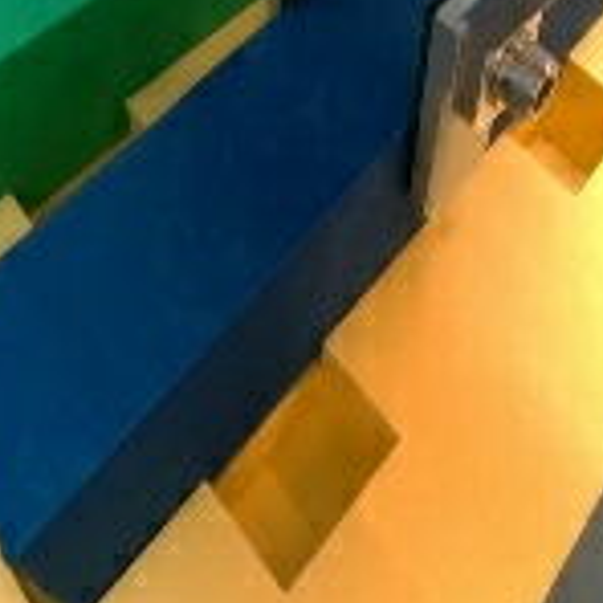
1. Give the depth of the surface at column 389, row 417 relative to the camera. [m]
About 0.13 m.
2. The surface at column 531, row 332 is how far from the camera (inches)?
About 6 in.
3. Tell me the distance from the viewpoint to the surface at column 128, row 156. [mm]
About 117 mm.
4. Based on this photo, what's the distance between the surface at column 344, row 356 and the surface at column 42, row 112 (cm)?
About 8 cm.
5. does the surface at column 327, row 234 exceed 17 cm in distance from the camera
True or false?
False.
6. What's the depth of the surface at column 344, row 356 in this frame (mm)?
About 139 mm.
